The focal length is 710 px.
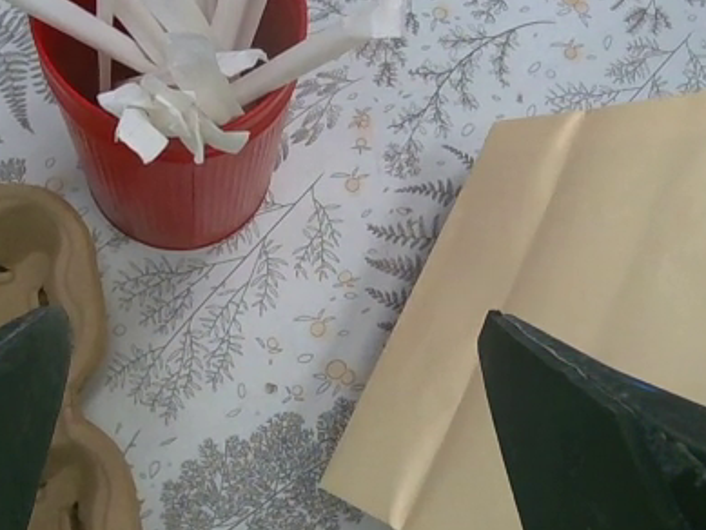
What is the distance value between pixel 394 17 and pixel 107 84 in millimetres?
150

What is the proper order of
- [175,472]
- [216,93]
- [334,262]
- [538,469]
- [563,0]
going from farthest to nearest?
[563,0] → [334,262] → [175,472] → [216,93] → [538,469]

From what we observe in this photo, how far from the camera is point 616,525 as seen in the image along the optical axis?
3.76 inches

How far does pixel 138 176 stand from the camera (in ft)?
0.952

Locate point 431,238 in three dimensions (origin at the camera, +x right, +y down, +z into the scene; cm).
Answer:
(4.5, -1.6, 42.3)

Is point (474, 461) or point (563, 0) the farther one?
point (563, 0)

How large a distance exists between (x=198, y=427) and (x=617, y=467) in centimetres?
30.4

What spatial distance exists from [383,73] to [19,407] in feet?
1.192

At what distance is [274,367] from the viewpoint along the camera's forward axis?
0.386 m

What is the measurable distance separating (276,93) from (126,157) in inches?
2.61

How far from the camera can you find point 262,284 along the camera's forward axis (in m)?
0.395

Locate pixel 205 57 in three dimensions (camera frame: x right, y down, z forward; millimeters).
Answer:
(-38, -54, 179)

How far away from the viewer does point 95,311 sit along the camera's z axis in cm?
31.1

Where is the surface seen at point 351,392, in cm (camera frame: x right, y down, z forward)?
(-0.2, 6.9, 39.2)

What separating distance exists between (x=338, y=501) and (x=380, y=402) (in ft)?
0.247

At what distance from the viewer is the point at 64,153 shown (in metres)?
0.389

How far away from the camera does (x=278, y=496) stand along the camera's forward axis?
0.370 m

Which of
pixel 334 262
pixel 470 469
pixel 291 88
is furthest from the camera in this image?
pixel 334 262

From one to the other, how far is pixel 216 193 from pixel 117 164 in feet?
0.164

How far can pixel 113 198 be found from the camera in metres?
0.333

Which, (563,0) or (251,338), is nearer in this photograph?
(251,338)

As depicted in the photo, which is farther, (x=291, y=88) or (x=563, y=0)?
(x=563, y=0)

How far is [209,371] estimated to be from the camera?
378mm
